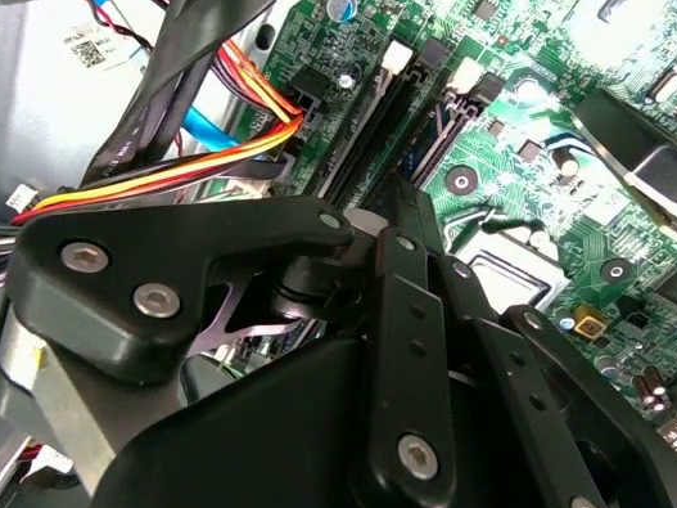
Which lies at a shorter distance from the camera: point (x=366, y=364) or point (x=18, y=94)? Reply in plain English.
In the comparison between point (x=366, y=364) and point (x=18, y=94), the closer to the camera is point (x=366, y=364).

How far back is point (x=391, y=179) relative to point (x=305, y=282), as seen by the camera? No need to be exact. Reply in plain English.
The range offset of point (x=391, y=179) beyond point (x=305, y=282) is 59 mm.

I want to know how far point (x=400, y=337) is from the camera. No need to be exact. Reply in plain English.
Point (x=400, y=337) has a depth from the camera of 84 mm.

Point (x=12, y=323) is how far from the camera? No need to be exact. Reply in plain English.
From where the picture was taken, point (x=12, y=323) is about 75 mm away.

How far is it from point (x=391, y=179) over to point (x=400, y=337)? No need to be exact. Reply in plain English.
Going straight from point (x=391, y=179) to point (x=400, y=337) covers 97 mm.

